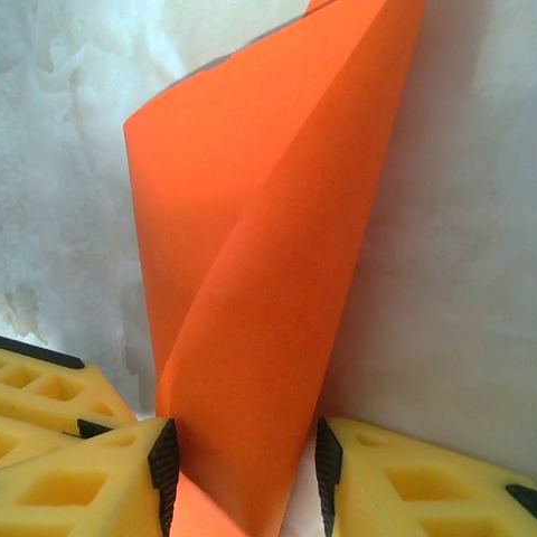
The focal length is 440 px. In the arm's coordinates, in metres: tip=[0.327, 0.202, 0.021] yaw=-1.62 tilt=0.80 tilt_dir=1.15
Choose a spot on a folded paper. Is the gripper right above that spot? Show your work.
Folded paper: pixel (256, 291)
Going straight down, the gripper lands at: (248, 439)
Error right in the image ≈ 0.012 m
Error up in the image ≈ 0.037 m
Image right, in the arm's axes = (cos(yaw), sin(yaw)) = (cos(-1.62), sin(-1.62)) = (-0.049, -0.999)
Image up, in the arm's axes = (-sin(yaw), cos(yaw)) = (0.999, -0.049)
Move = error right * image right + error up * image up = 0.012 * (-0.049, -0.999) + 0.037 * (0.999, -0.049) = (0.036, -0.014) m
Goal = tip + move = (0.327, 0.202) + (0.036, -0.014) = (0.363, 0.188) m
Distance to move = sqrt(0.036^2 + (-0.014)^2) = 0.039 m
Lined up (within 0.02 m)? 0.039 >= 0.02, so no
